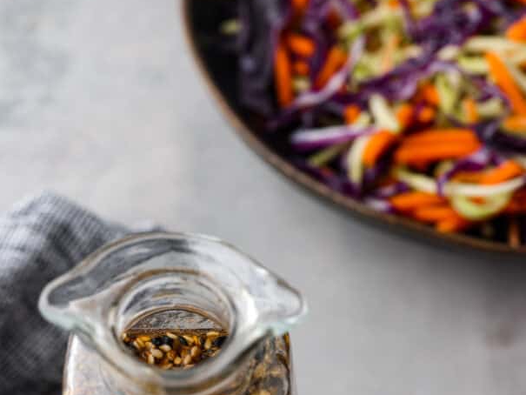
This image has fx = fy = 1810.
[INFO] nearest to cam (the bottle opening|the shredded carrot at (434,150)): The bottle opening.
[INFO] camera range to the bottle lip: 44.4 cm.
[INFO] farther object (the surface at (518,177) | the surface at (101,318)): The surface at (518,177).
